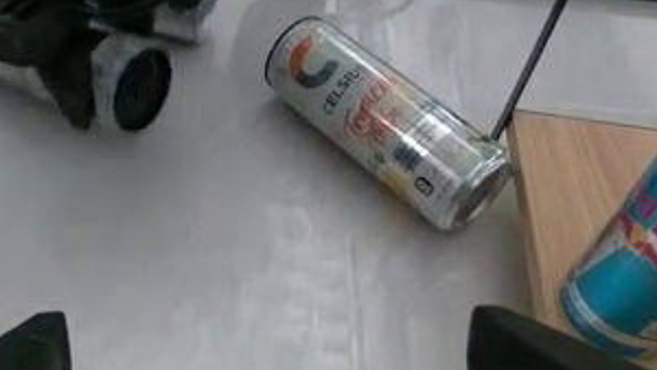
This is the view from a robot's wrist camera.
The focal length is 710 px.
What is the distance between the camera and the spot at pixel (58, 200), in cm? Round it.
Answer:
Depth: 40 centimeters.
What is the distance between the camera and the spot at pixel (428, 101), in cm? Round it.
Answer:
Depth: 43 centimeters.
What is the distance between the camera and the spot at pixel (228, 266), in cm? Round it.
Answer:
Depth: 39 centimeters.
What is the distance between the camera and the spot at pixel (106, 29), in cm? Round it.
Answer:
Depth: 38 centimeters.
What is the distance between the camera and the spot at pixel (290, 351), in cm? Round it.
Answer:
Depth: 36 centimeters.
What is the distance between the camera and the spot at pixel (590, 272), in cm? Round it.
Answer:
Depth: 34 centimeters.
